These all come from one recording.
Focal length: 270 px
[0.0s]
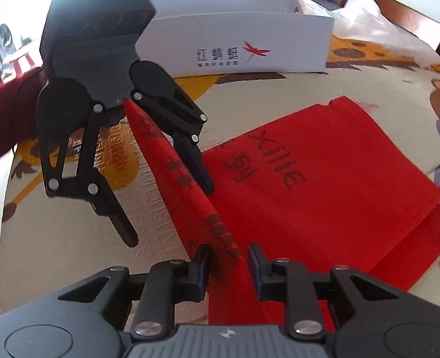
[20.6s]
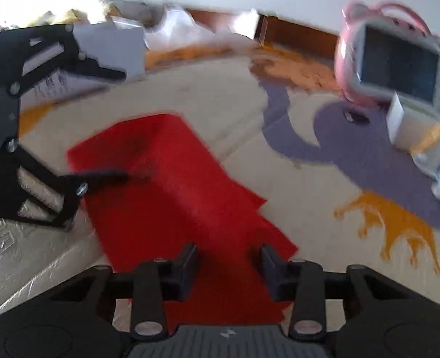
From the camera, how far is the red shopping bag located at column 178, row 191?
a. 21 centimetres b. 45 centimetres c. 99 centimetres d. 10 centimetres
a
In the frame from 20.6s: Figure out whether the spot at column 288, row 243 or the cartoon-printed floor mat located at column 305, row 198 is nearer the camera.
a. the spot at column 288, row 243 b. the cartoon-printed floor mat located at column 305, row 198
a
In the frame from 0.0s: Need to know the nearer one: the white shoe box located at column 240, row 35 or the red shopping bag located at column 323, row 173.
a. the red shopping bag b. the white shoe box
a
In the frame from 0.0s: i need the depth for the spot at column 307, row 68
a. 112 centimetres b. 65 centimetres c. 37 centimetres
c
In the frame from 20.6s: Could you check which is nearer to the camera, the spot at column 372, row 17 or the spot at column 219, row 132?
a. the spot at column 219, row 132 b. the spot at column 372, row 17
a
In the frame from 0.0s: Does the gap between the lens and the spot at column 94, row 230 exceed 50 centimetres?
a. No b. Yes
a
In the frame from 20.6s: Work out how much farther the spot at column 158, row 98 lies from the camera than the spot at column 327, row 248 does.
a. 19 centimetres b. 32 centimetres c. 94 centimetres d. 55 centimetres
a
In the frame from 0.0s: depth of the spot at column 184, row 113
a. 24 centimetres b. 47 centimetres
a
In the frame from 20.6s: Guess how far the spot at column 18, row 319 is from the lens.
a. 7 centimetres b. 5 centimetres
b
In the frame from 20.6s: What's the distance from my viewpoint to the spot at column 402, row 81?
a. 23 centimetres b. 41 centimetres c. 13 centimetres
b
